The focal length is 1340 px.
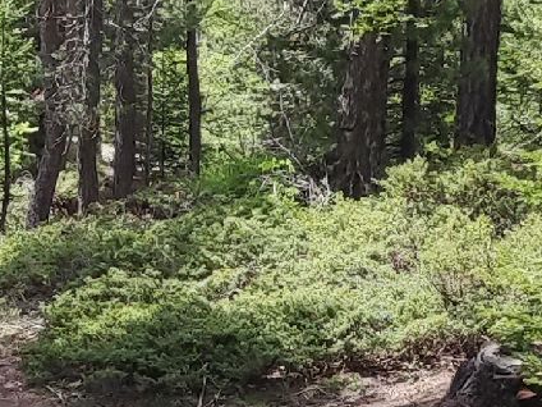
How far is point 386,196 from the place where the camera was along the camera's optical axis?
52.0ft

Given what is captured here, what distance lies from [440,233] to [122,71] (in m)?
7.36

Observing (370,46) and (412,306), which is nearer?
(412,306)

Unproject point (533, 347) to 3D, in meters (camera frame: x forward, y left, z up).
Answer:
(9.99, -1.87, -1.04)

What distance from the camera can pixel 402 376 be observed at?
10803 mm

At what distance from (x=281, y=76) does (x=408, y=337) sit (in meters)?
11.4

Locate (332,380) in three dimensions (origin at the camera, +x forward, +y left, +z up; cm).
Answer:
(1070, -47, -139)

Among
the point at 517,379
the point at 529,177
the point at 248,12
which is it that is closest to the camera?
the point at 517,379

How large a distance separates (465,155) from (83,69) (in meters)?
5.74

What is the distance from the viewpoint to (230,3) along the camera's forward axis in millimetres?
20258

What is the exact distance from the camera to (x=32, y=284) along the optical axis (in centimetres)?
1441

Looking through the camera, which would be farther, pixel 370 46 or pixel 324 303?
pixel 370 46

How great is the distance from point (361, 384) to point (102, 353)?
2.07 m

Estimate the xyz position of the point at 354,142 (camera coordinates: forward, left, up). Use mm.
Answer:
(17096, -1021, 765)

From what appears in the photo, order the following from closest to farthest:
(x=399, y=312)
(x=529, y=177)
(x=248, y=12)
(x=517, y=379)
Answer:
(x=517, y=379) → (x=399, y=312) → (x=529, y=177) → (x=248, y=12)

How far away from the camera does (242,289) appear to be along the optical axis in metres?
13.0

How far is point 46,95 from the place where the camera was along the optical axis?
20.5 m

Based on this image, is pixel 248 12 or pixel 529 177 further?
pixel 248 12

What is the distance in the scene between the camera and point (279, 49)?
20377mm

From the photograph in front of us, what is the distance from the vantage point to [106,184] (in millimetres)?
33647

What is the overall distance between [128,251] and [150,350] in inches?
159

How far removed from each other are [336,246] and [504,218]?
189 cm

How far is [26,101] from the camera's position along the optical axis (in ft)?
88.1
